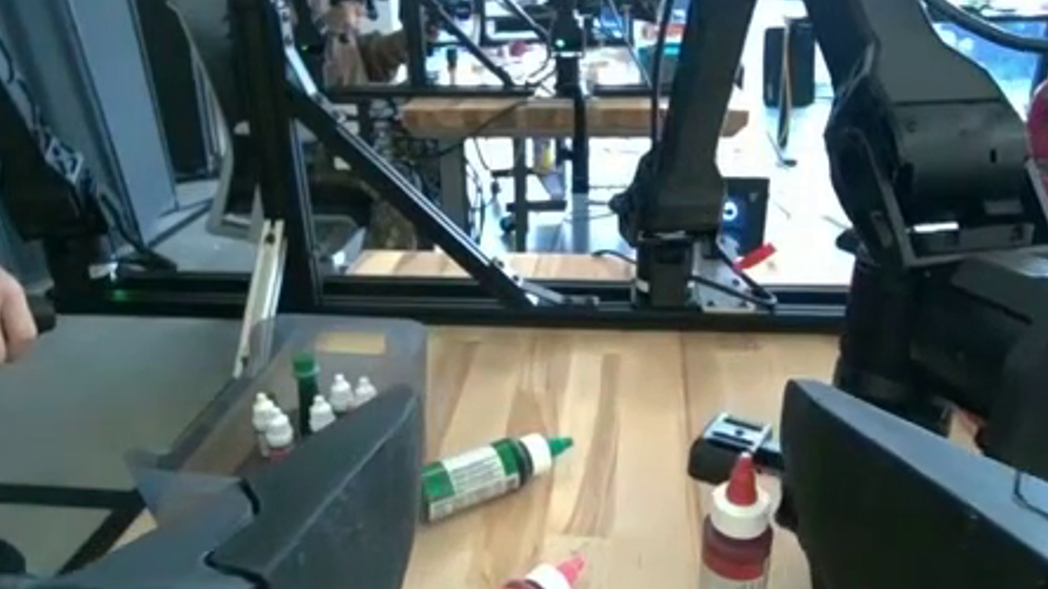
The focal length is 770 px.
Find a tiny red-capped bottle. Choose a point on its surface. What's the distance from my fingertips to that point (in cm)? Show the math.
Where the fingertips would meet: pixel (623, 420), depth ≈ 10.9 cm
Tiny red-capped bottle: pixel (738, 528), depth ≈ 36.6 cm
Forward = object depth − fingertip depth = 36.6 − 10.9 = 25.7 cm
Right of the fingertips ≈ 8.0 cm
Down from the fingertips ≈ 9.6 cm
Distance = √(forward² + right² + down²) = √(25.7² + 8.0² + 9.6²) = 28.6 cm
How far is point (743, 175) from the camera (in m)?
2.287
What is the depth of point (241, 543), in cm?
6.3
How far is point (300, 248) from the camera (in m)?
0.737
